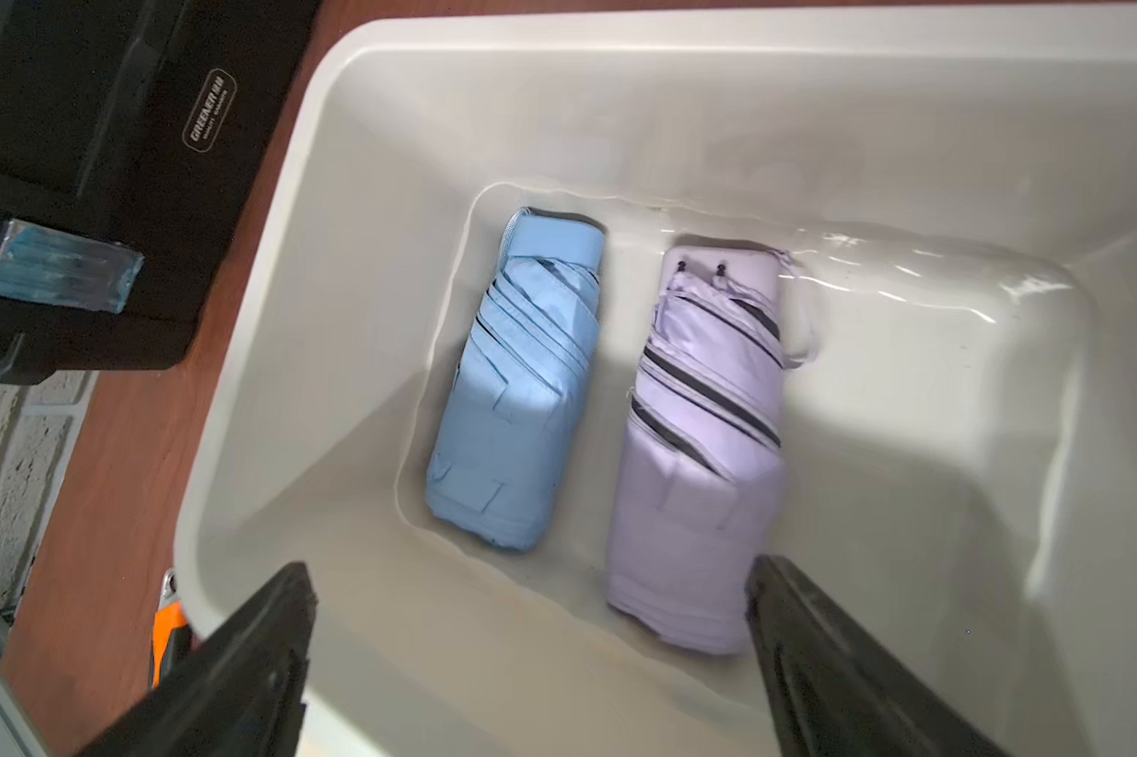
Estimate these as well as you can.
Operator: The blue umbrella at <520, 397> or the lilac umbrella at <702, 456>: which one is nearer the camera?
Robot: The closer one is the lilac umbrella.
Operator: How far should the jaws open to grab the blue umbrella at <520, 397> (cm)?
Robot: It's about 6.9 centimetres across.
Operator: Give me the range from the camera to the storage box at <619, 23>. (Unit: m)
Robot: Somewhere near 0.146 metres.
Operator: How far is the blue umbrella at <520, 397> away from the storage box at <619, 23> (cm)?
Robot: roughly 16.0 centimetres
